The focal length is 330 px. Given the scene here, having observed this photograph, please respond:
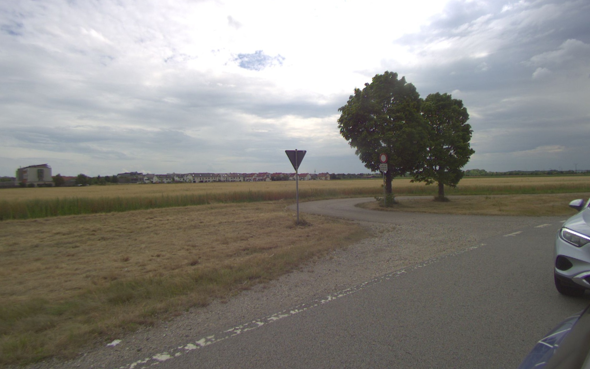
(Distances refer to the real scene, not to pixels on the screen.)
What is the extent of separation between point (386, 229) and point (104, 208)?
15.6 m

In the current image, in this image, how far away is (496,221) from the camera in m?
12.3

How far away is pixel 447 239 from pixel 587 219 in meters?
4.81

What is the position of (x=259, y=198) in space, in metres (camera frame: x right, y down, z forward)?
(-2.93, 1.09, 26.48)

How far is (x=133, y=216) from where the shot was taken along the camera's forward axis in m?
15.5

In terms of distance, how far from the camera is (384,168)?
19756 millimetres

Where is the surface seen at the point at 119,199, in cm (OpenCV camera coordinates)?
(-1032, 85, 1895)

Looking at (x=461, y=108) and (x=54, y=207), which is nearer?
(x=54, y=207)

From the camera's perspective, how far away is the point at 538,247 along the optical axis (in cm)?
736

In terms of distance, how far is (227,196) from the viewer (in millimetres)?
25119

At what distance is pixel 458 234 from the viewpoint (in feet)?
31.3

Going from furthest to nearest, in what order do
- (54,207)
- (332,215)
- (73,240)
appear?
(54,207)
(332,215)
(73,240)

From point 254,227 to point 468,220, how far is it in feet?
27.3

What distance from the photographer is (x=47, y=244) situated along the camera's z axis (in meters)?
8.72

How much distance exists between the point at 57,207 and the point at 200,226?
388 inches

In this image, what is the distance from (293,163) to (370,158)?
38.0 feet

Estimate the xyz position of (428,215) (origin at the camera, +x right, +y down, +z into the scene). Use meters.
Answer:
(6.00, 1.33, 14.79)

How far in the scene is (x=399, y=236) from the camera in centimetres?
961

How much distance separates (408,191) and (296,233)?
1039 inches

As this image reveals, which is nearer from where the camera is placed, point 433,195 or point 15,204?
point 15,204

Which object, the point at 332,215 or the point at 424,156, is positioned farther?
the point at 424,156

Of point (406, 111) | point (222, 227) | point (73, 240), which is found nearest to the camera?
point (73, 240)

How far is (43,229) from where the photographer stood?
10685mm
